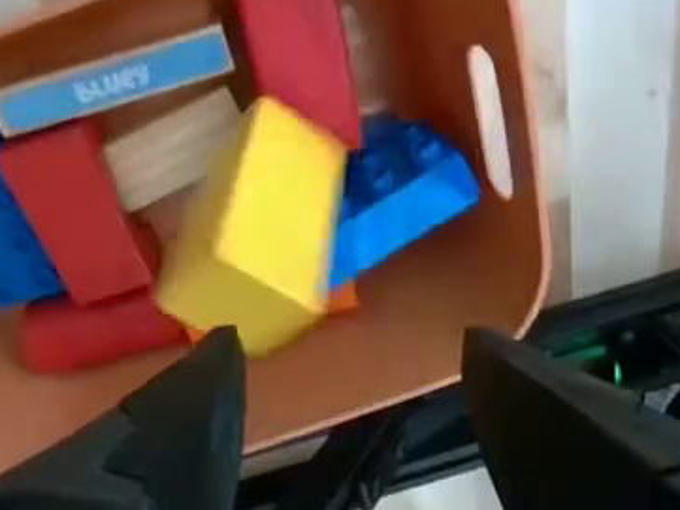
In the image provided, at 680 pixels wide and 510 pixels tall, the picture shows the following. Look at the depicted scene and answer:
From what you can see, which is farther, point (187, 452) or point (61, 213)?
point (61, 213)

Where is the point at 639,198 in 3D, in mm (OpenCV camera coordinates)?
(133, -25, 278)

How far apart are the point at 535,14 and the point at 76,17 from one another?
0.161 metres

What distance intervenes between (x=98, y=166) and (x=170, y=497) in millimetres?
144

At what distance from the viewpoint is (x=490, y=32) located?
157 mm

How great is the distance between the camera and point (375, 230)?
19.7cm

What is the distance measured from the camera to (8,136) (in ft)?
0.601

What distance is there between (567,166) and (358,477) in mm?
156

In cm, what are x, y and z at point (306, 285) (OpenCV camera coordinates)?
(-0.9, 0.8, 16.4)

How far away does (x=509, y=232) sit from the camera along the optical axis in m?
0.198

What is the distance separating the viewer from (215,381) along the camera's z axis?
0.087 m

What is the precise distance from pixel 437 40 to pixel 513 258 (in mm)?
73

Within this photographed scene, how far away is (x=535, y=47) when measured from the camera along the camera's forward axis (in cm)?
23.4

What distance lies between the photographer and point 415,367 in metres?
0.207

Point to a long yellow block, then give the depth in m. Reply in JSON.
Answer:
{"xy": [257, 230], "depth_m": 0.161}

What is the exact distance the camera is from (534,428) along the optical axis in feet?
0.281

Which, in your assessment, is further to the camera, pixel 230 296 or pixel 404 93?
pixel 404 93

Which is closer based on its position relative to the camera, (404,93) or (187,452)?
(187,452)
